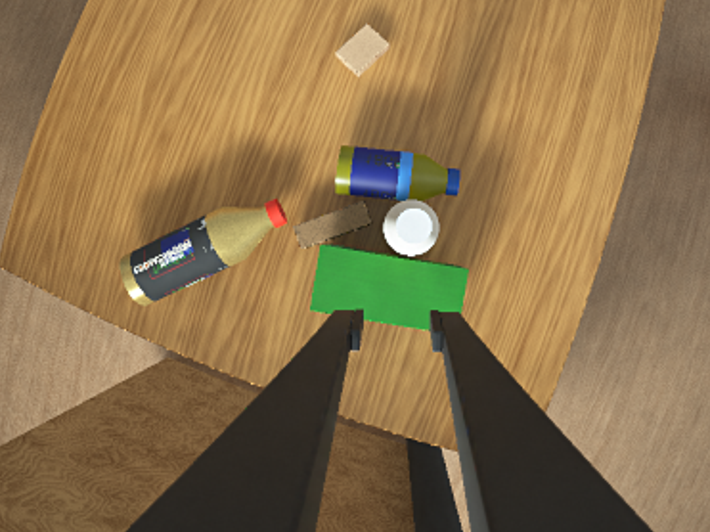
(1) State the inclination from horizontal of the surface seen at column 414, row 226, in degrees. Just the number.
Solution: 0
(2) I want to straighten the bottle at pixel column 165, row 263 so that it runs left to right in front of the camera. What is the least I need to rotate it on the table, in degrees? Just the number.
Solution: 25
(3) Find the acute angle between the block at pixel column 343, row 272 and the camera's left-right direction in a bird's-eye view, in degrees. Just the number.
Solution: 10
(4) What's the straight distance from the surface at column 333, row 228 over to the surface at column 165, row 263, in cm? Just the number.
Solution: 19.0
